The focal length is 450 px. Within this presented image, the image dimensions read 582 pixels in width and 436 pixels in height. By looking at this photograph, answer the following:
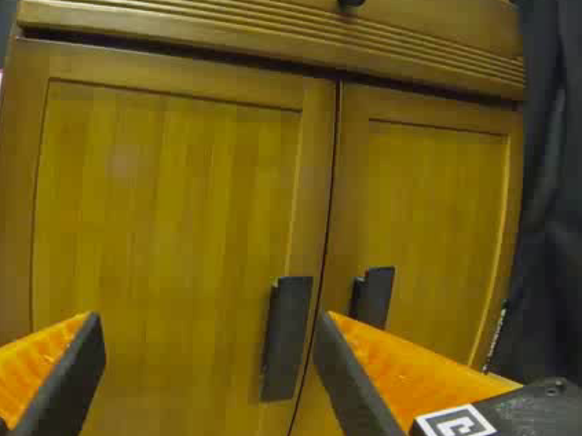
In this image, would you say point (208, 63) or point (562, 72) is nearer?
point (208, 63)

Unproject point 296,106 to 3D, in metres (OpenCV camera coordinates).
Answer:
(0.006, -0.103, 0.350)

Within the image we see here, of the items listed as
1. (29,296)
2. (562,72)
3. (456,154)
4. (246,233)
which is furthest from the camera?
(562,72)

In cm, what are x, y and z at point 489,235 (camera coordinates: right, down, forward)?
(22.9, 3.4, 47.8)

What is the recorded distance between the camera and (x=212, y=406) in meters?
0.37

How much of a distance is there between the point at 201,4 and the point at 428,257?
34.6 cm

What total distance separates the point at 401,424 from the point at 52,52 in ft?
1.04

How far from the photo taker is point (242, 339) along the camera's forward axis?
1.200 feet

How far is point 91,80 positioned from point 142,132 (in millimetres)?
58

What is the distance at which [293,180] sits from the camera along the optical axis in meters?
0.36

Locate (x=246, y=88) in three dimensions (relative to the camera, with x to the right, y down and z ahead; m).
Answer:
(-0.033, -0.114, 0.328)

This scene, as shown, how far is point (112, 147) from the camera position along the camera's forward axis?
0.961 feet

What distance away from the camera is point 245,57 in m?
0.33

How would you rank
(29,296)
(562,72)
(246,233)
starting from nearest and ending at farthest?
(29,296), (246,233), (562,72)

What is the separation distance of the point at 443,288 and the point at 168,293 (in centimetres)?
28.8

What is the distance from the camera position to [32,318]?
0.936 ft

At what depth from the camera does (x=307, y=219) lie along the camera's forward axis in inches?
14.60

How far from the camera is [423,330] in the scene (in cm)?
45.6

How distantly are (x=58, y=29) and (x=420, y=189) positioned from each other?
360 millimetres

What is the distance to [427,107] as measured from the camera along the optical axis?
41.0 cm

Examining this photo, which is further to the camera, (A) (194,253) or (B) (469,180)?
(B) (469,180)

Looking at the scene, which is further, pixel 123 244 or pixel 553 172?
pixel 553 172

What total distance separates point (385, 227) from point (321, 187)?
0.08m
